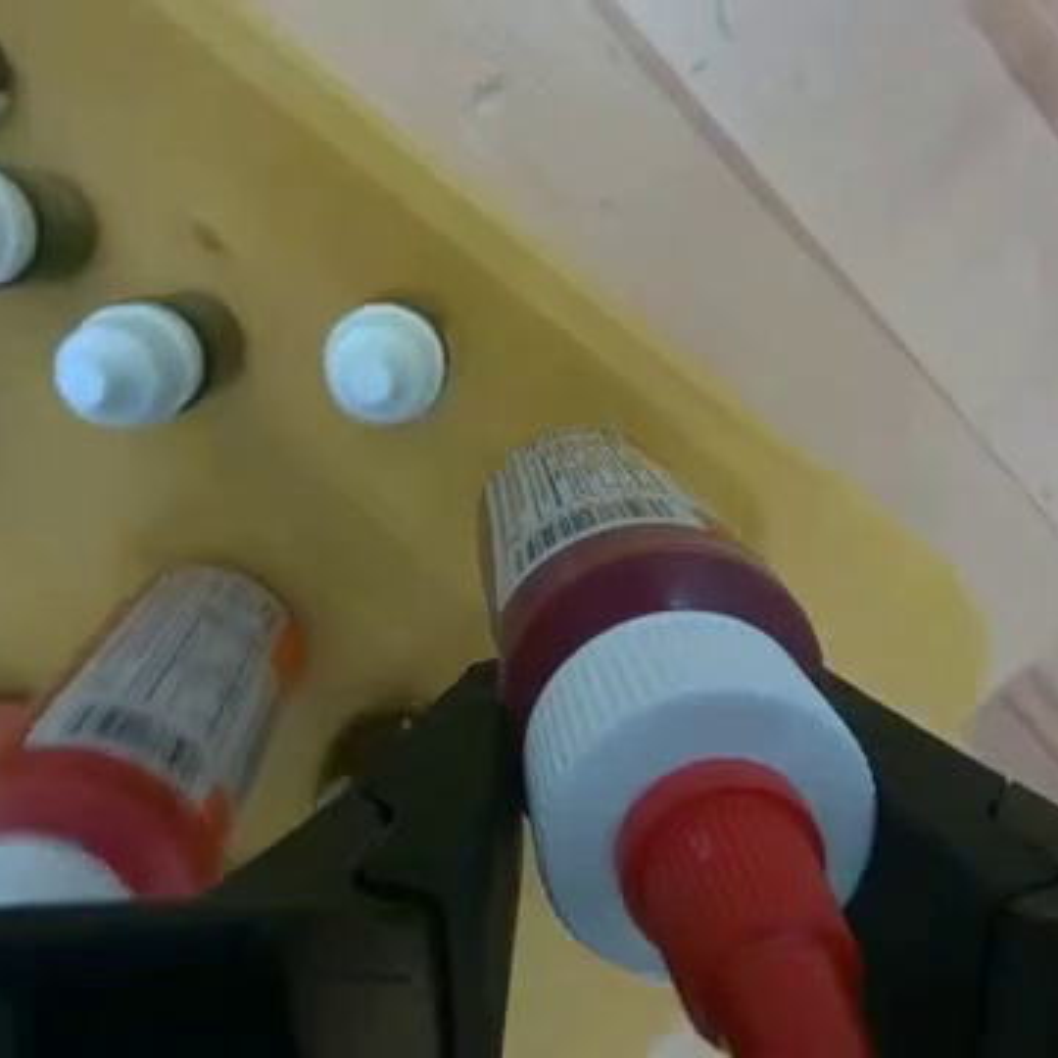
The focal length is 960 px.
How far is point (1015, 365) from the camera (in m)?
0.187
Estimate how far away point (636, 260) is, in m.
0.174
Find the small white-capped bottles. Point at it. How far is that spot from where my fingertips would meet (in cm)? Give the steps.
Where the fingertips would meet: pixel (647, 695), depth ~ 10.9 cm
Small white-capped bottles: pixel (130, 360), depth ~ 13.3 cm
Forward = object depth - fingertip depth = 13.3 - 10.9 = 2.4 cm
Right of the fingertips ~ -7.0 cm
Down from the fingertips ~ -4.3 cm
Distance = sqrt(forward**2 + right**2 + down**2) = sqrt(2.4**2 + (-7.0)**2 + (-4.3)**2) = 8.6 cm
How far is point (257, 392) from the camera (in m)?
0.176
